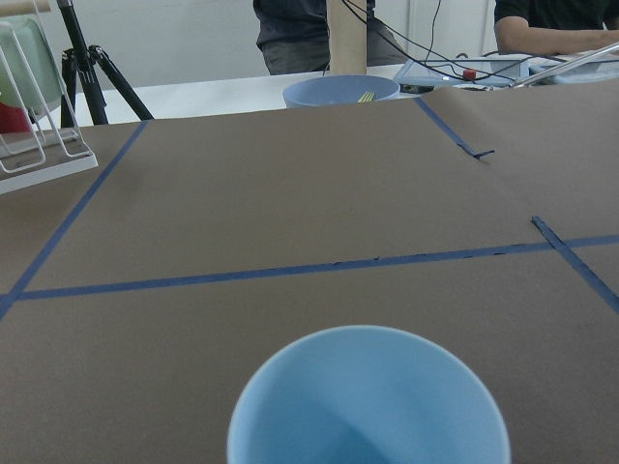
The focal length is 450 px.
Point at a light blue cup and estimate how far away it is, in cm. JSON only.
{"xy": [353, 393], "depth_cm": 16.1}
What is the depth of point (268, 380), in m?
0.148
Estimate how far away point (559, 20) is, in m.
1.469
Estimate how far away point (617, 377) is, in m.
0.234
